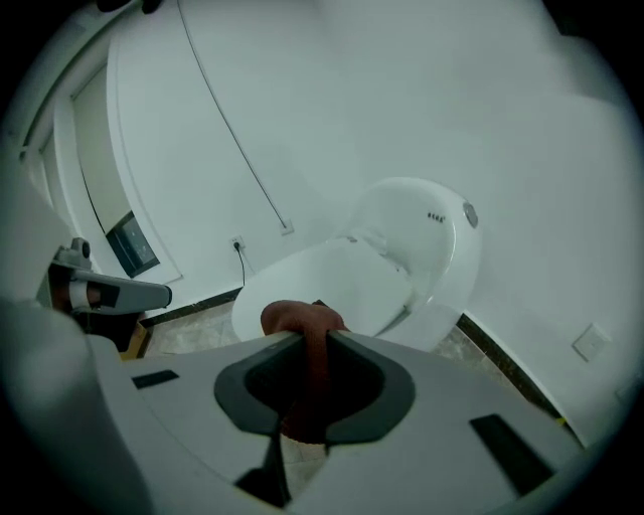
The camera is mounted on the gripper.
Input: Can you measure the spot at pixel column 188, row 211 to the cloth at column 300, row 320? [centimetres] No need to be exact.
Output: 108 cm
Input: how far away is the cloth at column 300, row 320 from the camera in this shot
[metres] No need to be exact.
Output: 0.10 m
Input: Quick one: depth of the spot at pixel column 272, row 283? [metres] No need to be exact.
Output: 0.41 m
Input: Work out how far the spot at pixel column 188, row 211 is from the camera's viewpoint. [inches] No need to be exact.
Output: 29 in
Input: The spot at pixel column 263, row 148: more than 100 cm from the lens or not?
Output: no
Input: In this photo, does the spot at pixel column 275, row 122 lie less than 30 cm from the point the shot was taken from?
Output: no
